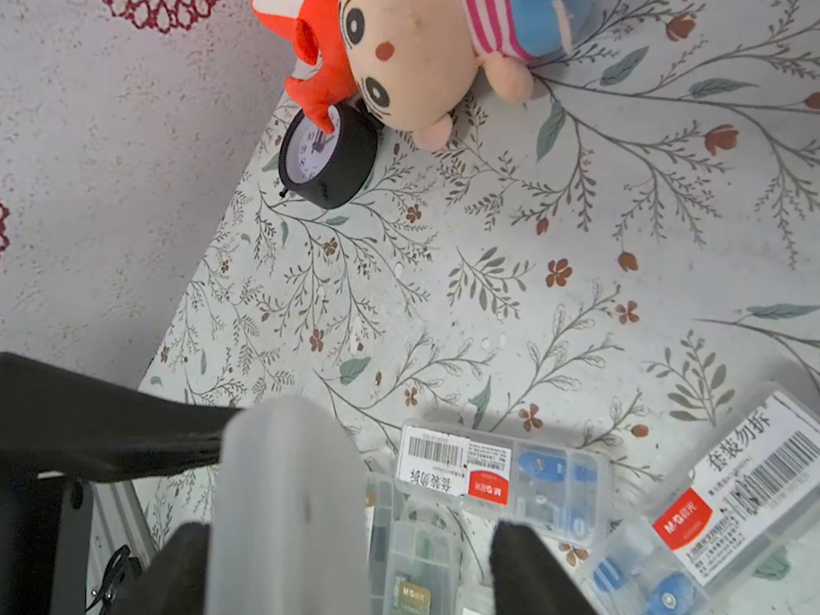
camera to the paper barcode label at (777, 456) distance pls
9.0 inches.

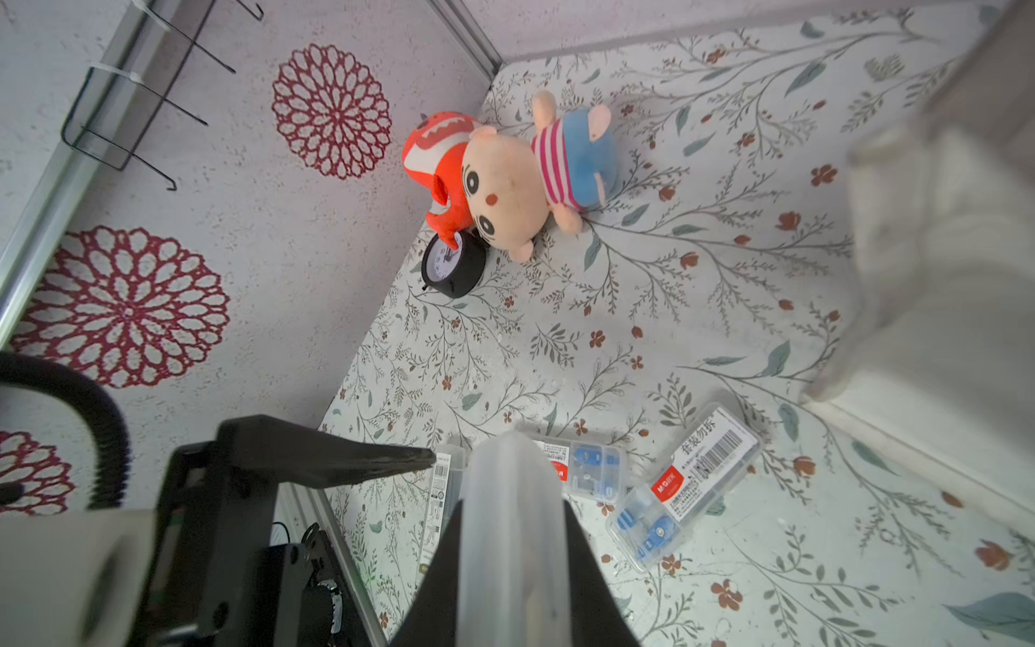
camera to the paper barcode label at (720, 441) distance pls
10.1 inches.

